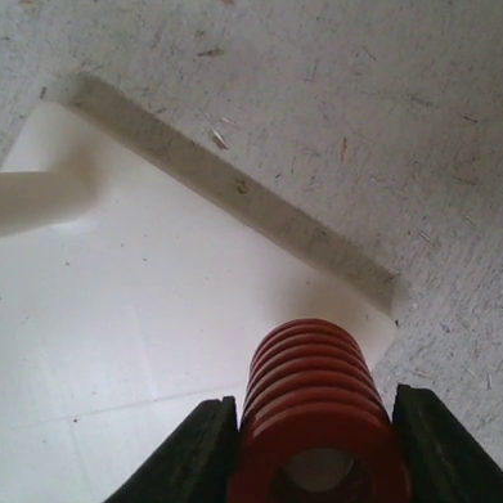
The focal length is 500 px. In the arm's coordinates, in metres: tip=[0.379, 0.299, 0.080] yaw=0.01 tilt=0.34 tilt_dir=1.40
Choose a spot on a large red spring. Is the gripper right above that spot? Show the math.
Large red spring: at (319, 484)
Going straight down, the gripper lands at: (307, 417)
Error right in the picture ≈ 0.002 m
Error up in the picture ≈ -0.011 m
Picture right, in the arm's axes = (cos(yaw), sin(yaw)) = (cos(0.01), sin(0.01)) = (1.000, 0.010)
Picture up, in the arm's axes = (-sin(yaw), cos(yaw)) = (-0.010, 1.000)
Move = error right × picture right + error up × picture up = 0.002 × (1.000, 0.010) + (-0.011) × (-0.010, 1.000) = (0.002, -0.011) m
Goal = tip + move = (0.379, 0.299) + (0.002, -0.011) = (0.381, 0.288) m
Length of the move = √(0.002² + (-0.011)²) = 0.011 m
Lined up (within 0.02 m)? 0.011 < 0.02, so yes
